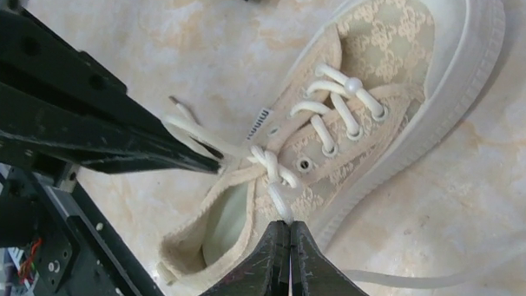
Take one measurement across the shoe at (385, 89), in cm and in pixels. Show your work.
Physical size ≈ 20.0 cm
Edges: (197, 210), (502, 15)
Apparent size = sqrt((502 - 197)^2 + (210 - 15)^2) = 362 px
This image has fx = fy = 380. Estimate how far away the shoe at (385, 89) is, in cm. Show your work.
Distance = focal length * physical size / apparent size = 380 * 20.0 / 362 = 21.0 cm
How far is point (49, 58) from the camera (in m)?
0.168
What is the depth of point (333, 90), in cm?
20.5
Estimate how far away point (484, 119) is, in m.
0.215
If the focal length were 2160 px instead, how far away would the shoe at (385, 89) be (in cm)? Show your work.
Distance = focal length * physical size / apparent size = 2160 * 20.0 / 362 = 119.3 cm
